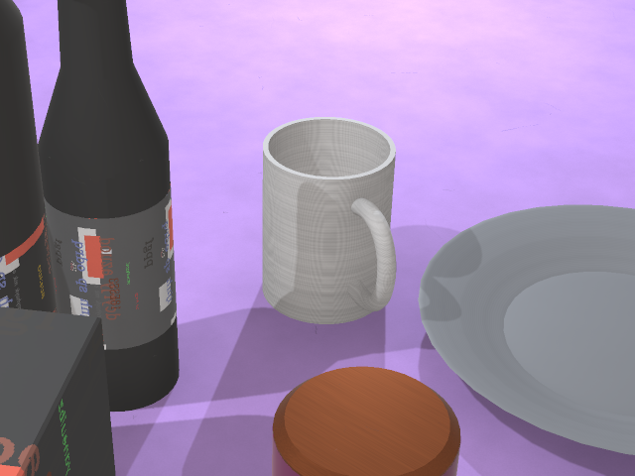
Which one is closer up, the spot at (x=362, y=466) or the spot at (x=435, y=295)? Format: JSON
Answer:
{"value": "spot at (x=362, y=466)"}
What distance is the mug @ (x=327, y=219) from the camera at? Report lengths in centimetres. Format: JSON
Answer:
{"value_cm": 61.2}
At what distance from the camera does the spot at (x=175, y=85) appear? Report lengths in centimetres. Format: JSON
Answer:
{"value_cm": 90.8}
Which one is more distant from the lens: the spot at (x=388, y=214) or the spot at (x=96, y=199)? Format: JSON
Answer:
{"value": "spot at (x=388, y=214)"}
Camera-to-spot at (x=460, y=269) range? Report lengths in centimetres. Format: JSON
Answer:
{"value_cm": 67.1}
